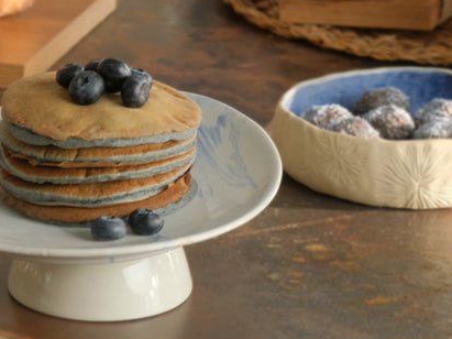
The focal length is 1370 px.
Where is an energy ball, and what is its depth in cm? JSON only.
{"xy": [381, 99], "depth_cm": 83.0}
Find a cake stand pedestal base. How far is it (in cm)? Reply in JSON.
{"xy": [102, 285], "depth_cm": 63.9}
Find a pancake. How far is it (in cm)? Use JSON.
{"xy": [92, 152], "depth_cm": 60.8}
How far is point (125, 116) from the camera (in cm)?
61.5
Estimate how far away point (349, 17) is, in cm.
102.8
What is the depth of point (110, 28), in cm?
108.4
